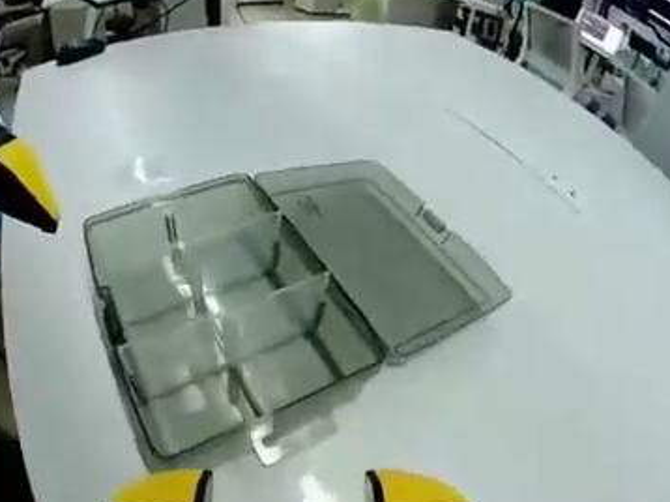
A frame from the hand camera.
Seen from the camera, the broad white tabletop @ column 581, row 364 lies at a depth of 26.3 cm.
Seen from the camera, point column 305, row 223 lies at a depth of 27.0 cm.
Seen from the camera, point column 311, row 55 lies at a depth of 64.4 cm.
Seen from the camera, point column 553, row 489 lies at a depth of 18.7 cm.
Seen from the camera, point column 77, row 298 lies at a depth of 22.2 cm.
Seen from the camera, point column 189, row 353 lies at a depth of 18.6 cm.
